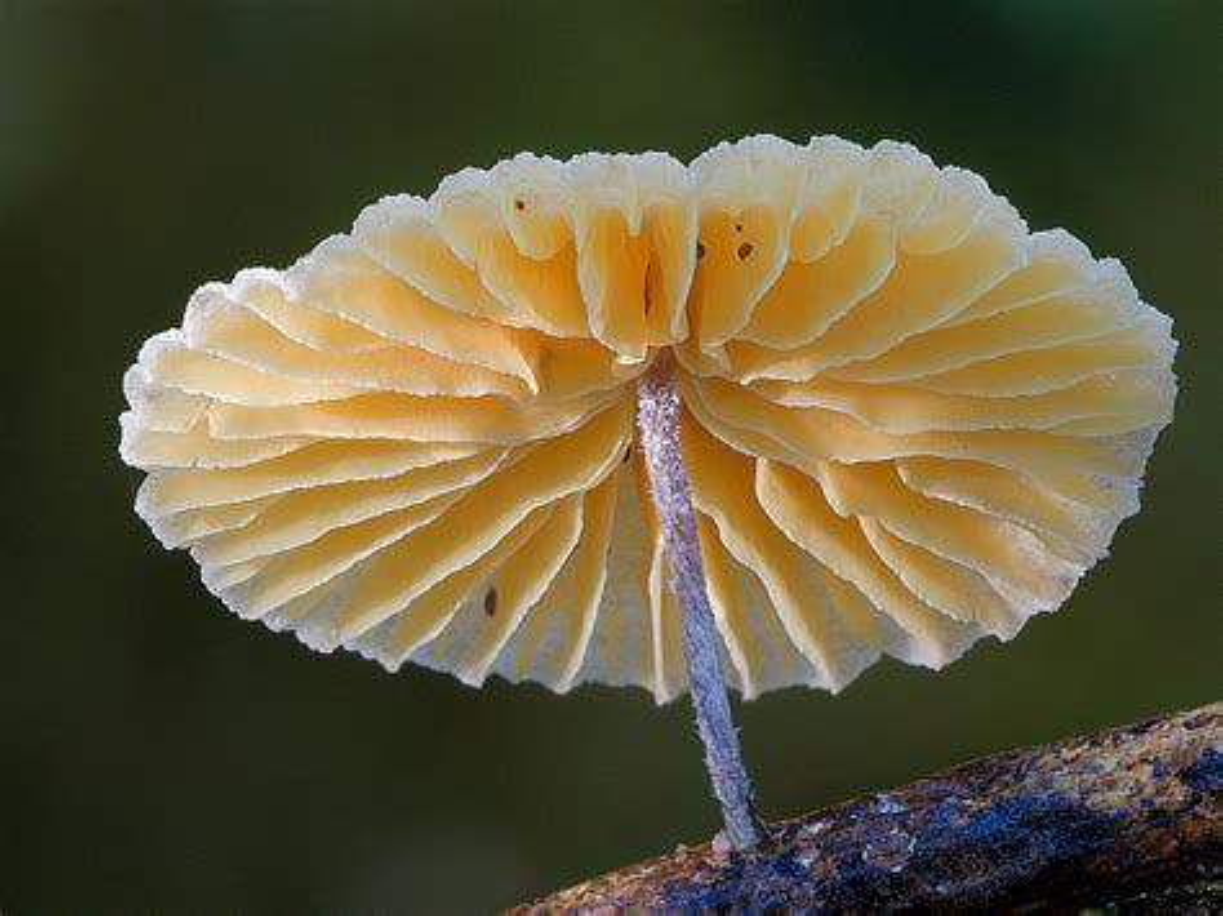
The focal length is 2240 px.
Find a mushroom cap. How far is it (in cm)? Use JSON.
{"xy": [795, 393], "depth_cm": 3.2}
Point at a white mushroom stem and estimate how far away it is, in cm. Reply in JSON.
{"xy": [695, 602], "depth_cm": 3.2}
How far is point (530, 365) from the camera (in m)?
0.031
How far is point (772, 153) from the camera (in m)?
0.028
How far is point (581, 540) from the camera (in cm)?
3.6
